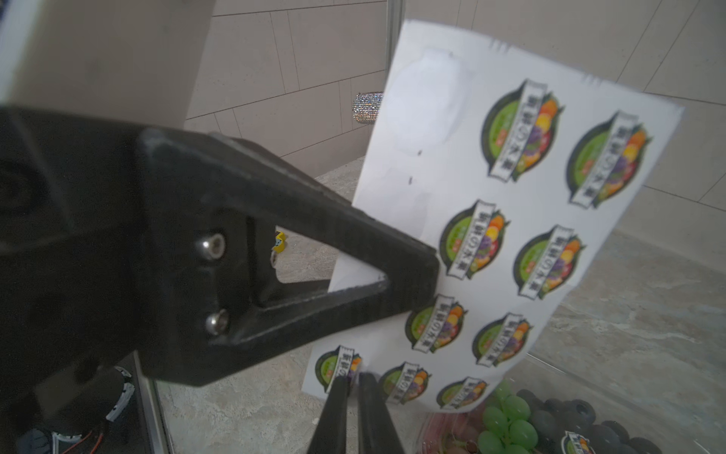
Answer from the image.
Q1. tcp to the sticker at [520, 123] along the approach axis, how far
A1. around 1.1 cm

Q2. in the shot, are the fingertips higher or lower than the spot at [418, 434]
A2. higher

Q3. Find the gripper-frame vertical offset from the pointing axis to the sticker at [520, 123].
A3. up: 8.4 cm

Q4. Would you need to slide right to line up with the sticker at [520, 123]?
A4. yes

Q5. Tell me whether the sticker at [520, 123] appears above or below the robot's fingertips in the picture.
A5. above

